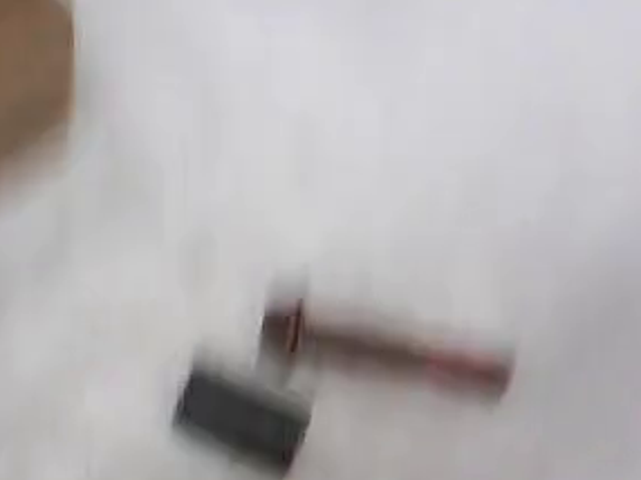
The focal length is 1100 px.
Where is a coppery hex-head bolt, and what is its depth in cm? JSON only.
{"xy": [294, 335], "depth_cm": 29.3}
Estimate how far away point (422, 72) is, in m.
0.329
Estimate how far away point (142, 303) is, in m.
0.286
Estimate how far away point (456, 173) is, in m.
0.321
